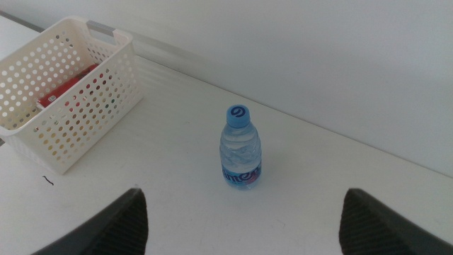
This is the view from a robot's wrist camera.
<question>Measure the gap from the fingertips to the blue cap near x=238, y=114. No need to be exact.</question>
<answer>Something like 32 centimeters.</answer>
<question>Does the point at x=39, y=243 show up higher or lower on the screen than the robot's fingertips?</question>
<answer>In the picture, the point at x=39, y=243 appears lower than the robot's fingertips.</answer>
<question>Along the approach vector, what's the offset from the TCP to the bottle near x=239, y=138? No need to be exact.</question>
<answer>That'd be 32 centimeters.</answer>
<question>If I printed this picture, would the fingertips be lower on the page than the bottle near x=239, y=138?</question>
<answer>Yes.</answer>
